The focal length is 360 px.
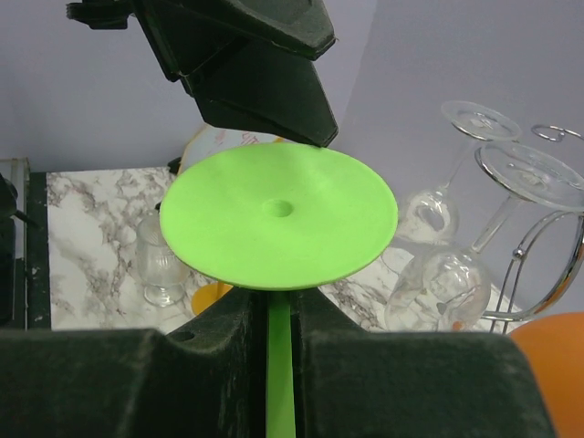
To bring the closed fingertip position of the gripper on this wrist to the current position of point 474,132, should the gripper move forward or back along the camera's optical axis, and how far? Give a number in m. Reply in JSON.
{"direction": "forward", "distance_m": 0.144}

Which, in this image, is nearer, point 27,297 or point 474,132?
point 474,132

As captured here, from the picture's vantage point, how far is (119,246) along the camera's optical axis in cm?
55.6

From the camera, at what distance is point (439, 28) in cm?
72.0

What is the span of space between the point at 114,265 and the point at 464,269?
0.47 metres

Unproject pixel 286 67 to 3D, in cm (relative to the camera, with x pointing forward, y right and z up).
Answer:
(15.9, -0.4, 6.8)

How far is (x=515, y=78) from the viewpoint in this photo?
0.61 metres

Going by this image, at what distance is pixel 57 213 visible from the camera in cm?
58.6

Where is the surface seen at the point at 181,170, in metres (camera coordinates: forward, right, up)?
(0.722, -0.230, 0.104)

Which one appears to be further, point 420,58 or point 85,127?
point 420,58

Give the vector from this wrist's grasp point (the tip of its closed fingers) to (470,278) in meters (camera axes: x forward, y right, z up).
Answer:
(0.112, 0.135, -0.022)

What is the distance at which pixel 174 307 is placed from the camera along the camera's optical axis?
1.601 ft

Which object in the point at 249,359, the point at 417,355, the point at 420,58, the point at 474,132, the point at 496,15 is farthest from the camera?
the point at 420,58

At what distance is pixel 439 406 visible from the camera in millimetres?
29

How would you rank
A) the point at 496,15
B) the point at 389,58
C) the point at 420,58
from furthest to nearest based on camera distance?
the point at 389,58 → the point at 420,58 → the point at 496,15

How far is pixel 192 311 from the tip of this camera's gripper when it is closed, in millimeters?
376

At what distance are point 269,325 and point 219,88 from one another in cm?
10.9

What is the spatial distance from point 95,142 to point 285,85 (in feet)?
2.29

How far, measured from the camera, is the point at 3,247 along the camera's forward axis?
467 millimetres

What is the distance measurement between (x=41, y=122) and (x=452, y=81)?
0.79 metres

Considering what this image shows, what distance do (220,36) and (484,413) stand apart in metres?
0.17

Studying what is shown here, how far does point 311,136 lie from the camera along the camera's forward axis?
0.466ft

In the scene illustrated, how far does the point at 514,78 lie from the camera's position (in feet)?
2.02

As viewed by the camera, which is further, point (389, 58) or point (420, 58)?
point (389, 58)

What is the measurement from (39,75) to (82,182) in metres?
0.19

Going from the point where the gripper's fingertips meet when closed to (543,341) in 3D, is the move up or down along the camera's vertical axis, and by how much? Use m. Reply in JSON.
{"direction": "down", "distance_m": 0.060}

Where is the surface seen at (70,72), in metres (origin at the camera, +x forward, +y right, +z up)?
(0.628, -0.398, 0.265)
